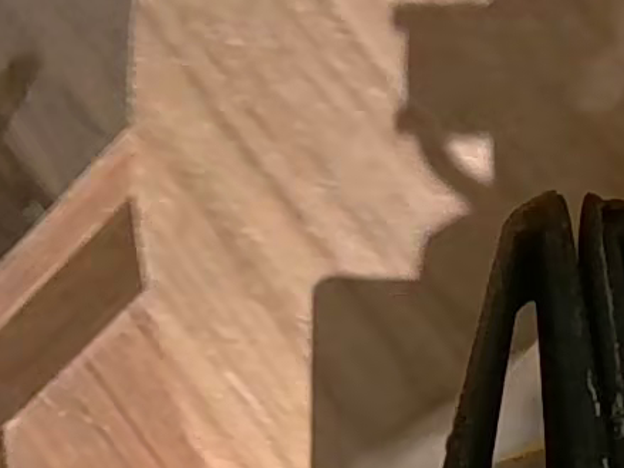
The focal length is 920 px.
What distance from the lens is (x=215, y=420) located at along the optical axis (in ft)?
0.631

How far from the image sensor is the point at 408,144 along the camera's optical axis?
0.565ft

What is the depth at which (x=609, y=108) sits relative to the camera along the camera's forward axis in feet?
0.518

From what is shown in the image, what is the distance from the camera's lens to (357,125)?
0.577ft

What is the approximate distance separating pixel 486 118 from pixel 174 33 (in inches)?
2.56

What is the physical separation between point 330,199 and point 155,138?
1.53 inches

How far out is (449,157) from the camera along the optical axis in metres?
0.169

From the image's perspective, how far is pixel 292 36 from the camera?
0.180 m

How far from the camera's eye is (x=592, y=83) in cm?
15.9

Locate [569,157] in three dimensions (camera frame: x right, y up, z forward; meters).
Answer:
(0.046, 0.014, 0.161)

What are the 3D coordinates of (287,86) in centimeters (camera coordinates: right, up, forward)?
(-0.4, 2.8, 18.1)

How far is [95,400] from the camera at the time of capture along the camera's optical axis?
13.50 inches

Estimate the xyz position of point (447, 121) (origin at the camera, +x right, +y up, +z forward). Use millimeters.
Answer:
(25, 21, 169)

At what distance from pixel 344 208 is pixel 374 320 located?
0.022 meters

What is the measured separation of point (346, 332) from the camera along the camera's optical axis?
17.8 centimetres

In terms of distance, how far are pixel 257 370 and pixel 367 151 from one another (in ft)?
0.161

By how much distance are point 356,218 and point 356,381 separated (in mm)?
31
